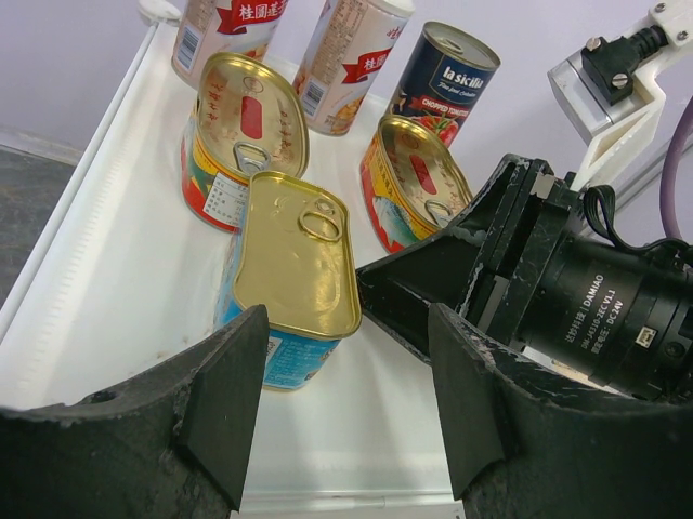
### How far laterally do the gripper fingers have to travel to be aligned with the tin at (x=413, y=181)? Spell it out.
Five centimetres right.

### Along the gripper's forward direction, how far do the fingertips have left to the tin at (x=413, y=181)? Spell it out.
Sixteen centimetres.

